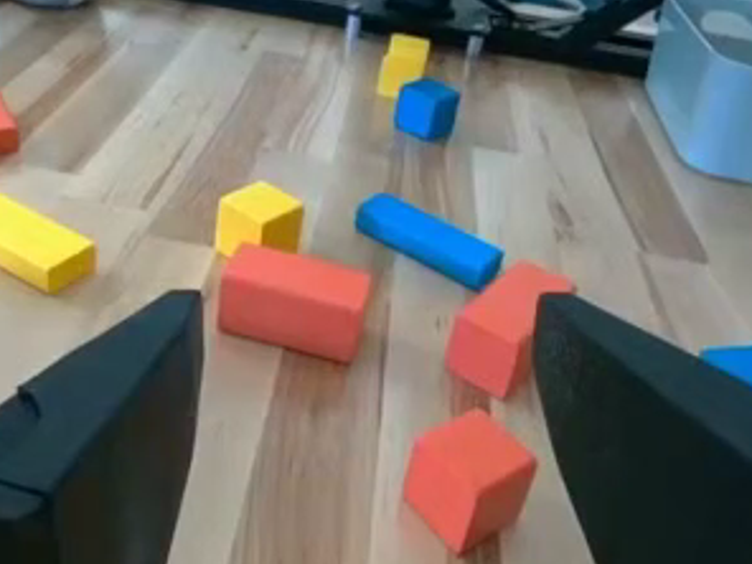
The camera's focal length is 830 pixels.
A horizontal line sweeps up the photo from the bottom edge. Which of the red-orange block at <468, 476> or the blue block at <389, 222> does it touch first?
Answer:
the red-orange block
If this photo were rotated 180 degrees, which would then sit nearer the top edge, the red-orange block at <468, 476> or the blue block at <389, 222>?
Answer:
the red-orange block
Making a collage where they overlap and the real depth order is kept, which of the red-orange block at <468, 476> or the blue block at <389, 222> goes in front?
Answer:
the red-orange block
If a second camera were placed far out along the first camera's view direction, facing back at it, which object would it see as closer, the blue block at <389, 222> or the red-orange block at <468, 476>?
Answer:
the blue block
